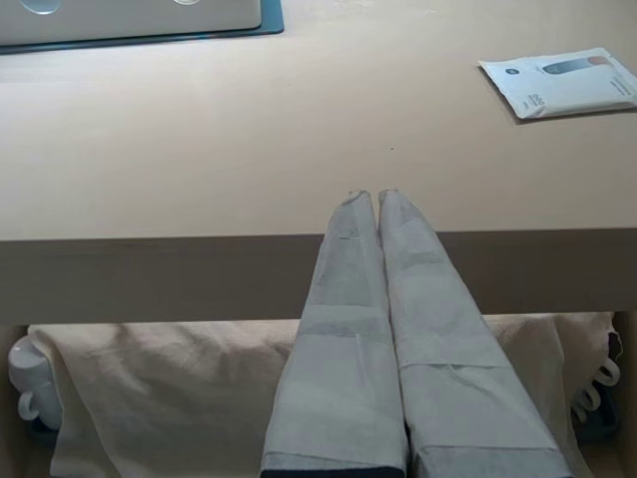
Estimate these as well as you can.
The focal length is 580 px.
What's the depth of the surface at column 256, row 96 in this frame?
52.4 centimeters
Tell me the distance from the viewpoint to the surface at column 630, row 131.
47.2 centimeters
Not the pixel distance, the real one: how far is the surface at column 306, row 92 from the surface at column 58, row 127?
21.5 centimeters
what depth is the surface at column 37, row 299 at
44.4 centimeters
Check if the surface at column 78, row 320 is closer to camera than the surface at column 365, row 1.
yes
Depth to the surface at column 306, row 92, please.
52.4 centimeters
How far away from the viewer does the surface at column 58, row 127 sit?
49.7 centimeters
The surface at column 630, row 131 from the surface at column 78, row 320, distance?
47.1 centimeters
